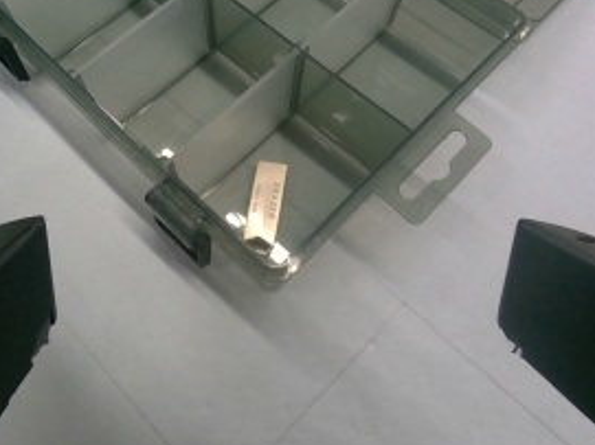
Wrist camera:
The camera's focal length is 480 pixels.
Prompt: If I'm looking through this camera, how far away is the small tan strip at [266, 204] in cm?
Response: approximately 18.0 cm

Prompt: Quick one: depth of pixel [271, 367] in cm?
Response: approximately 16.7 cm

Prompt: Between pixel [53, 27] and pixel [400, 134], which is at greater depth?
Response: pixel [53, 27]

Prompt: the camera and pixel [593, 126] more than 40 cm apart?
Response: nope

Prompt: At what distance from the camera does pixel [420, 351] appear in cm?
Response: approximately 17.4 cm

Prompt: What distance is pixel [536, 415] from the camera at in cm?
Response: approximately 17.1 cm

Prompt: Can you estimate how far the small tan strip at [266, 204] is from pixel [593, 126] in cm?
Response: approximately 14.0 cm

